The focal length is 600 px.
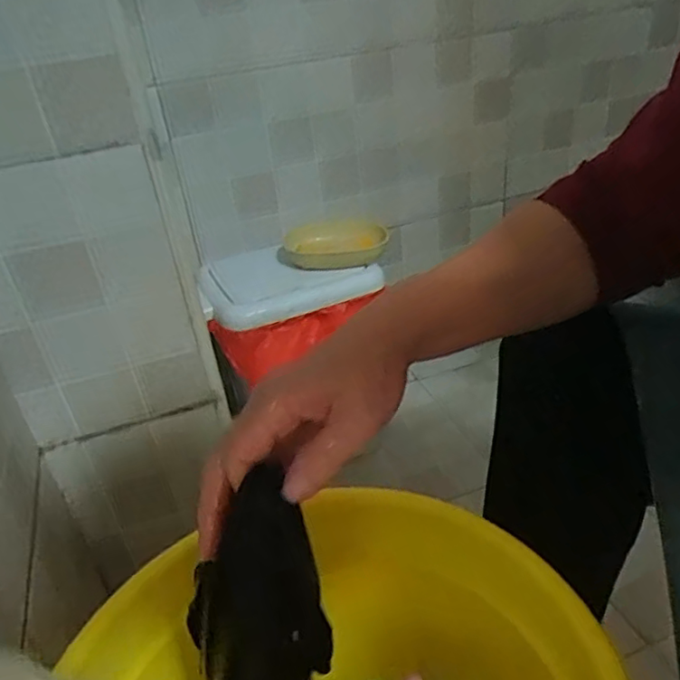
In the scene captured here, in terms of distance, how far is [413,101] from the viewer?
1.097 m

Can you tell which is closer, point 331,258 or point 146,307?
point 146,307

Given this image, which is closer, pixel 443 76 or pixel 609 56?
pixel 443 76

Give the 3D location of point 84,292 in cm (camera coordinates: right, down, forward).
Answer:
(-25.7, -4.8, 60.1)

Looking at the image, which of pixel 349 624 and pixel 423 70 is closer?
pixel 349 624

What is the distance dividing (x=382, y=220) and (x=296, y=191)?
19.3cm

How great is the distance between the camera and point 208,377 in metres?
0.702

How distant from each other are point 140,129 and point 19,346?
0.825 feet

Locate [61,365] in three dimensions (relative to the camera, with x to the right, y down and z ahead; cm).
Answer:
(-29.5, 2.7, 63.3)

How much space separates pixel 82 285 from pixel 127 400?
14.7 cm

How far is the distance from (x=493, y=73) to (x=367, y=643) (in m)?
0.976

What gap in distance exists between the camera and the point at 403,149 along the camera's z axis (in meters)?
1.081

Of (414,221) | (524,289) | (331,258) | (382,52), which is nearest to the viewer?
(524,289)

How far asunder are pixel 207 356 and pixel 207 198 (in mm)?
442

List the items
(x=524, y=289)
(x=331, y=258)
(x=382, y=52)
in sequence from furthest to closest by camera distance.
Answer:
1. (x=382, y=52)
2. (x=331, y=258)
3. (x=524, y=289)

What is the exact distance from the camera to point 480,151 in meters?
1.153

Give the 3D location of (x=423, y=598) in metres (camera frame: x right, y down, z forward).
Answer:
(0.078, 0.241, 0.558)

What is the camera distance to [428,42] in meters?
1.061

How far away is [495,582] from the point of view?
473 mm

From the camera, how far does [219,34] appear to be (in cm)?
90.9

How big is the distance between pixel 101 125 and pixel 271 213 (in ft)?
1.776

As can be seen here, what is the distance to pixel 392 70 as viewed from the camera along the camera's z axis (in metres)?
1.066

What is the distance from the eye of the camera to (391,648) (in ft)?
1.934
